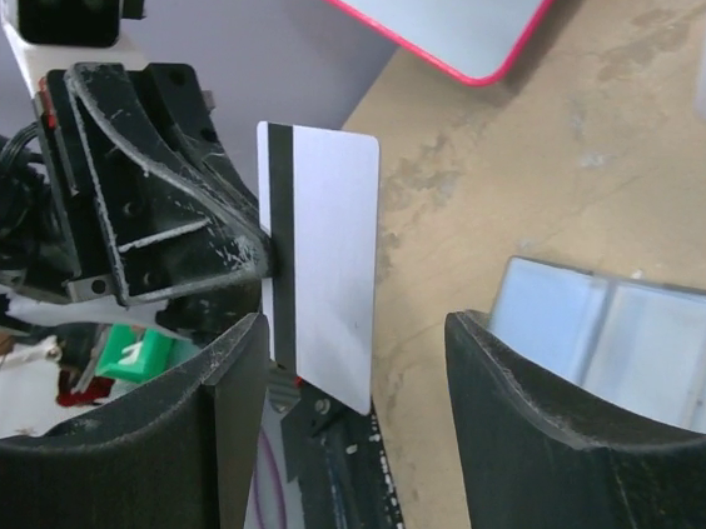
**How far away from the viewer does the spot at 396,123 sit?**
roughly 55.6 cm

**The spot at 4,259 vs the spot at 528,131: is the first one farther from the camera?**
no

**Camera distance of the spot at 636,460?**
roughly 4.5 cm

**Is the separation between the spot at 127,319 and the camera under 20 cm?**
no

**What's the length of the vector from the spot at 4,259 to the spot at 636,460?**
roughly 34.0 cm

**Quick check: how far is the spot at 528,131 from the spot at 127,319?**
roughly 36.6 cm

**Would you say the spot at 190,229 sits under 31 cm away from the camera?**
yes

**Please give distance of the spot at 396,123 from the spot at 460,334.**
roughly 46.2 cm

